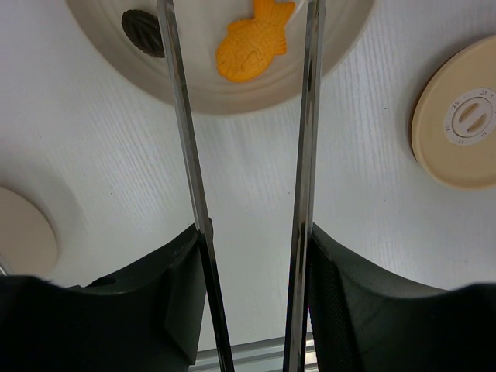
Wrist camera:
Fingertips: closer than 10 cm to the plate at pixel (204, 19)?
no
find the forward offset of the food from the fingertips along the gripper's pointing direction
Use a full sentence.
The along-axis distance from the fingertips to the food works out to 11.6 cm.
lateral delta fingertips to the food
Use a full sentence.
The side offset from the fingertips to the food works out to 0.2 cm left.
